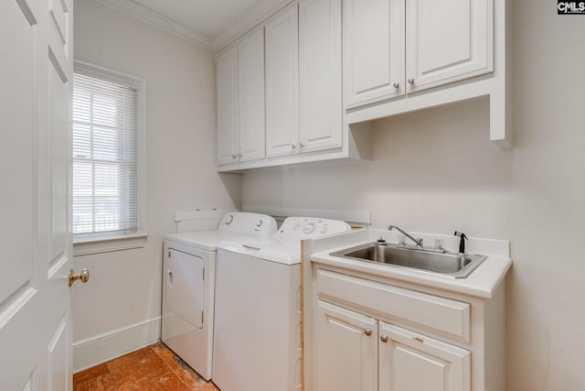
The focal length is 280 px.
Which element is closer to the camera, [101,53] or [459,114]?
[459,114]

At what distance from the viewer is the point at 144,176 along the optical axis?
2270 mm

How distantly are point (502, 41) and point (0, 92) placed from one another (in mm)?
1638

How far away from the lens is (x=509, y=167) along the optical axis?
4.72 feet

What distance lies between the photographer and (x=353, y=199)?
2.05 m

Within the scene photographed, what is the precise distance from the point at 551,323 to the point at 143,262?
8.71ft

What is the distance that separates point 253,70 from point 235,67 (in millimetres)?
288

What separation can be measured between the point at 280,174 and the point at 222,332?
1.38m

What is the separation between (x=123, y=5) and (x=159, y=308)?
245 cm

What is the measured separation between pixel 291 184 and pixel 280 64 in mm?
972

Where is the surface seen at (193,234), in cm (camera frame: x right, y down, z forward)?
(-86, 34, 241)

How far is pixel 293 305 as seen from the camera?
1.45 metres

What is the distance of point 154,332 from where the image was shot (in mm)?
2355

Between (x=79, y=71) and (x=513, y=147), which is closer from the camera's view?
(x=513, y=147)

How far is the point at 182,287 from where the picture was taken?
212cm

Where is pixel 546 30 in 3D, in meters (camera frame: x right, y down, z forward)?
(1.22, -0.79, 1.34)

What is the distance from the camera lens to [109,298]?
214 centimetres

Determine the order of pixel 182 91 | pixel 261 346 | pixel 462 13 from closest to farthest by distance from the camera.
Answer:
pixel 462 13
pixel 261 346
pixel 182 91

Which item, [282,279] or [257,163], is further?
[257,163]

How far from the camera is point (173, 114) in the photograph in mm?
2471

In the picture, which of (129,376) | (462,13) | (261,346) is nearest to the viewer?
(462,13)

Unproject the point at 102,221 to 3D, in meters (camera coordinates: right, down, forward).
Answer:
(-1.44, 0.19, 2.12)

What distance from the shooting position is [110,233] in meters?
2.17
